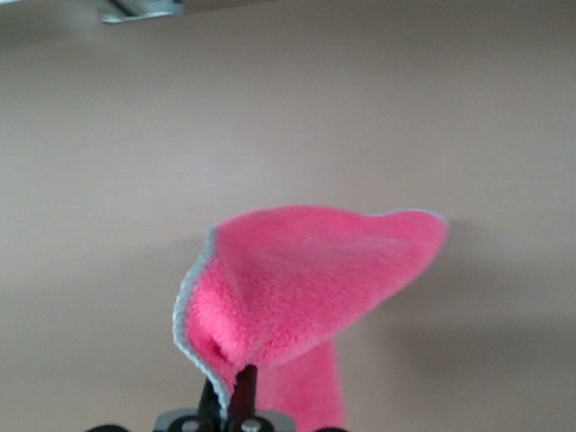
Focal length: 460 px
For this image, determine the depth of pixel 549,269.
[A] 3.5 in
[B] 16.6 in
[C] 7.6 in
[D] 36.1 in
[B]
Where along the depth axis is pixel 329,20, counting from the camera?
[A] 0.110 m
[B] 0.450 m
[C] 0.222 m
[B]
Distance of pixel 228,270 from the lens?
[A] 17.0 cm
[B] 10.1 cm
[A]
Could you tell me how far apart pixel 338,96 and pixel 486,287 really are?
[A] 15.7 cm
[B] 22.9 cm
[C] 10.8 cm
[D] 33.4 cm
[B]
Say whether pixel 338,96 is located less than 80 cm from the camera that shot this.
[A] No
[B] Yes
[B]
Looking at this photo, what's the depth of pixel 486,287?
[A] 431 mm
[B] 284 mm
[A]
